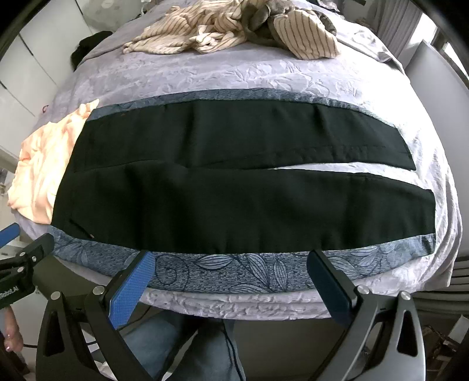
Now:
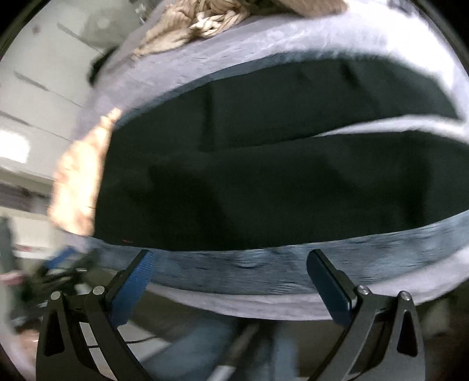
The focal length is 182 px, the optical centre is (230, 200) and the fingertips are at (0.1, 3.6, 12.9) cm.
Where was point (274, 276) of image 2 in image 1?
[234, 278]
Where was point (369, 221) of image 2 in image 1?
[313, 240]
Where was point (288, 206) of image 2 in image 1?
[249, 221]
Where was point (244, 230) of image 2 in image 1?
[210, 237]
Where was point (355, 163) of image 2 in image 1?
[308, 194]
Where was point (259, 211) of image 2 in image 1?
[224, 223]
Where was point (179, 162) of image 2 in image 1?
[159, 170]
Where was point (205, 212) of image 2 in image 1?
[177, 219]
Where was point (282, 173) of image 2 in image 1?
[248, 194]
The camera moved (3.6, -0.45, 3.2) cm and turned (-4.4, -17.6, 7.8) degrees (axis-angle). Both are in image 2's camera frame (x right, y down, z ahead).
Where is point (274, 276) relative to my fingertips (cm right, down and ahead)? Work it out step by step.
In image 1: (234, 278)
Lens distortion: too large to triangulate
Depth by eye ≈ 18.0 cm
Right of the camera ≈ 4.8 cm
Down from the camera ≈ 8.2 cm
From the fingertips = (right, down, depth) - fingertips = (4.8, 8.2, 18.0) - (0.1, 3.6, 12.9) = (4.7, 4.6, 5.1) cm
Between the fingers? no
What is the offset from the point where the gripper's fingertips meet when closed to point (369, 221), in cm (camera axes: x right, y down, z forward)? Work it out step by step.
In image 1: (313, 240)
Lens distortion: too large to triangulate
Depth by eye ≈ 15.2 cm
Right of the camera ≈ 15.0 cm
Down from the camera ≈ 2.3 cm
From the fingertips = (right, down, depth) - fingertips = (15.0, 2.3, 15.2) - (0.1, 3.6, 12.9) = (14.9, -1.3, 2.3) cm
Between the fingers? no
